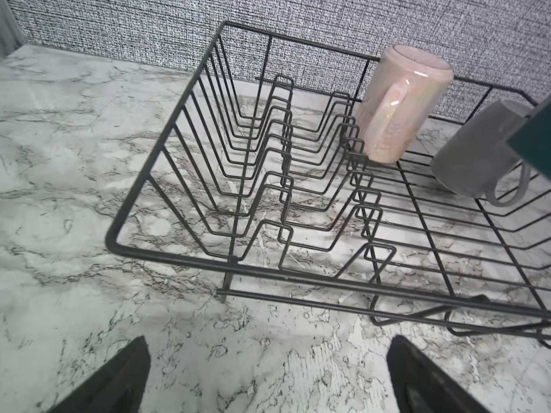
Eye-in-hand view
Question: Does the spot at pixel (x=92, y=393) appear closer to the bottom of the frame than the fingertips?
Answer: yes

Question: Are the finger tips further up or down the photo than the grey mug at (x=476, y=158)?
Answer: down

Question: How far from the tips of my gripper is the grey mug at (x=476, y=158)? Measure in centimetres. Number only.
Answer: 36.1

